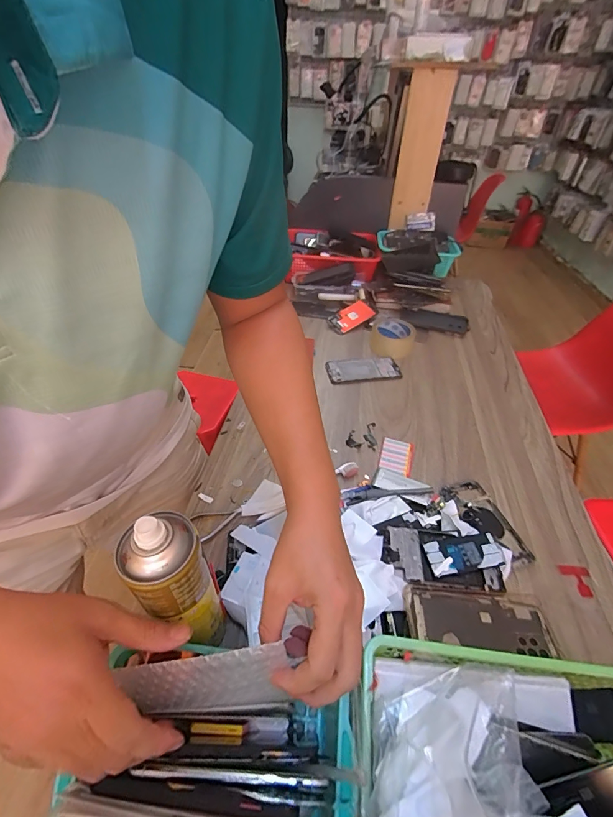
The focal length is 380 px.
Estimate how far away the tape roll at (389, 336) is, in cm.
87.5
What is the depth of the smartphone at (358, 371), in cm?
81.8
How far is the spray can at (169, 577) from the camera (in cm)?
34.0
